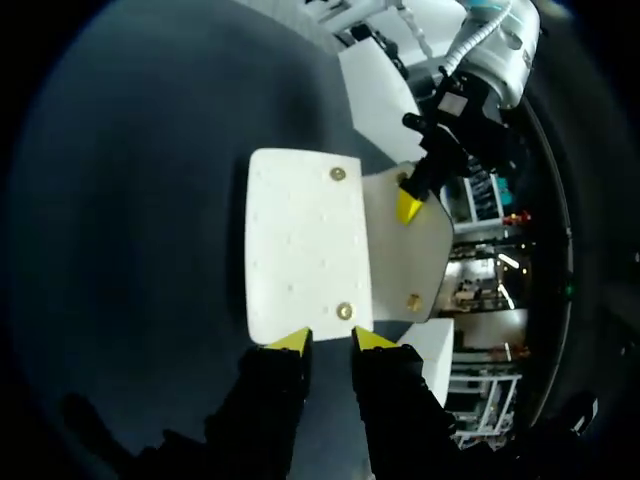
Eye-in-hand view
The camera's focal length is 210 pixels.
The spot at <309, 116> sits 35.0 cm from the camera.
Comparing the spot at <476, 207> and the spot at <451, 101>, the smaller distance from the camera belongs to the spot at <451, 101>.
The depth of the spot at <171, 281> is 16.0 cm.
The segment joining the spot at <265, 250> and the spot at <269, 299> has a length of 4.4 cm.
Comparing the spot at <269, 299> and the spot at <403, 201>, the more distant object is the spot at <403, 201>.
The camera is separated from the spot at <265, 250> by 18.6 cm.
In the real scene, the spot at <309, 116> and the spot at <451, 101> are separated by 27.7 cm, point to point.
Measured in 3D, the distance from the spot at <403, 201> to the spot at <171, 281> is 25.2 cm.
